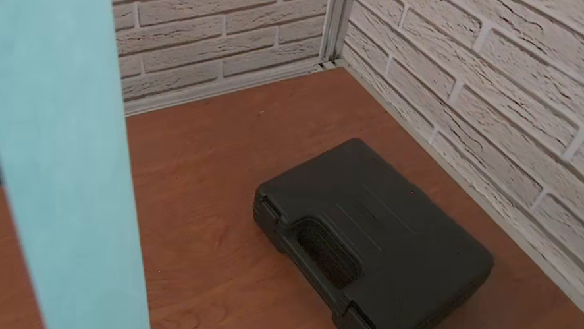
I'm about to grab the black case. How wide is it, in centimetres? Return JSON.
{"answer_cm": 23.0}
Range to the black case, in centimetres? Return JSON.
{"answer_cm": 49.0}
